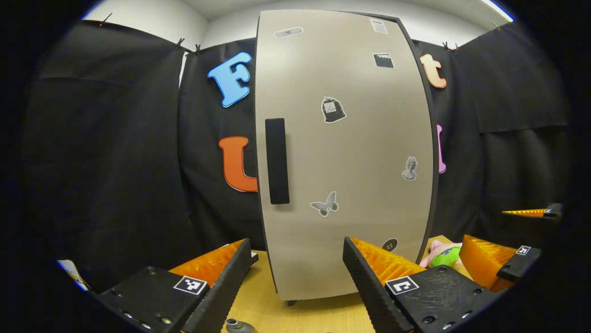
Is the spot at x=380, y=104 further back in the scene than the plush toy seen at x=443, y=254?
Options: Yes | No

No

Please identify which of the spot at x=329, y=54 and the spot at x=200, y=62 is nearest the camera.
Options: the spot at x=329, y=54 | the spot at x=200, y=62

the spot at x=329, y=54

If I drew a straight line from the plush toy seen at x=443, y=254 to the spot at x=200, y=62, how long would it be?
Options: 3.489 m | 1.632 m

1.632 m

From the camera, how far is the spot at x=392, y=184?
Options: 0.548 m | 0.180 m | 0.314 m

0.314 m

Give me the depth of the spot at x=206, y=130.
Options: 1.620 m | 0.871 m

0.871 m

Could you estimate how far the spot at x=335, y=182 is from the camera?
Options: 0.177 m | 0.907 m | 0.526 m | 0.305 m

0.305 m

